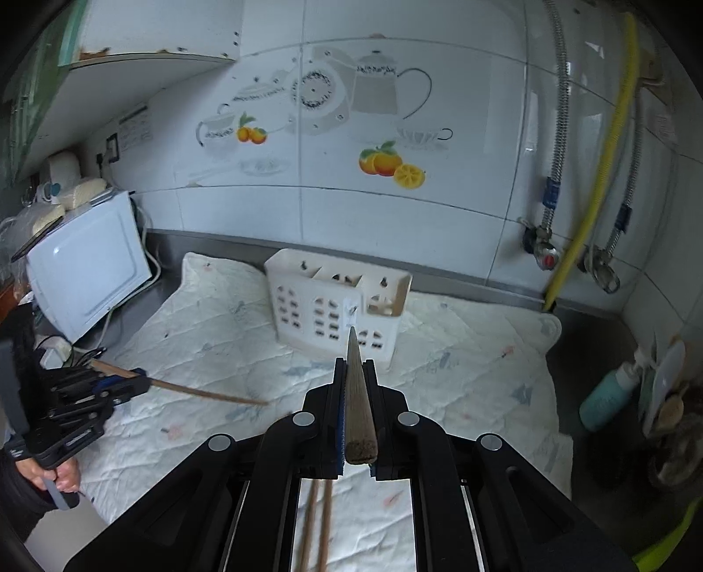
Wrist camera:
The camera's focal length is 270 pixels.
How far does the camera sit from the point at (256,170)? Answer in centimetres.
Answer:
Approximately 41.8 cm.
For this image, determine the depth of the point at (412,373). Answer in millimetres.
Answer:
The point at (412,373) sits about 393 mm away.
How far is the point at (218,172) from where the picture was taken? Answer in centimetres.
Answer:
Depth: 43.7 cm.
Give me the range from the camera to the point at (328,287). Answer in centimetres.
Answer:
About 32.9 cm.
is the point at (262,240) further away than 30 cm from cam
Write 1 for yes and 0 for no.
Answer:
1
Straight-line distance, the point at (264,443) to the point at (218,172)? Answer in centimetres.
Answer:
52.4 cm or so.
